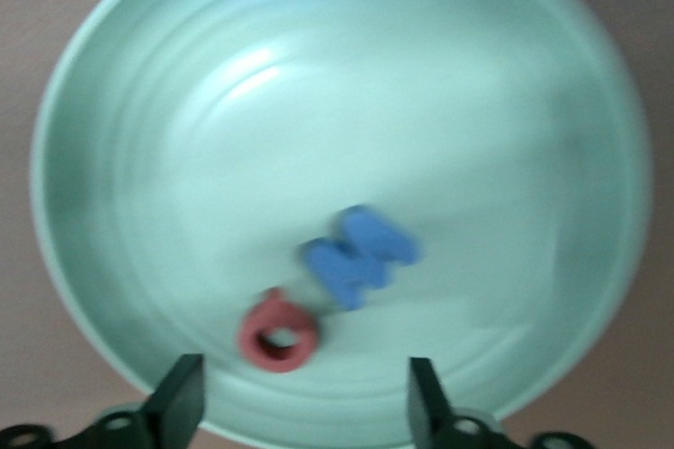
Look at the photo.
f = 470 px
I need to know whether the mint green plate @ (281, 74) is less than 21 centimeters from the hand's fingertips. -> Yes.
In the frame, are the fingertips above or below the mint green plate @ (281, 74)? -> Below.
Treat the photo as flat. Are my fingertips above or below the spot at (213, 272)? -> Below.
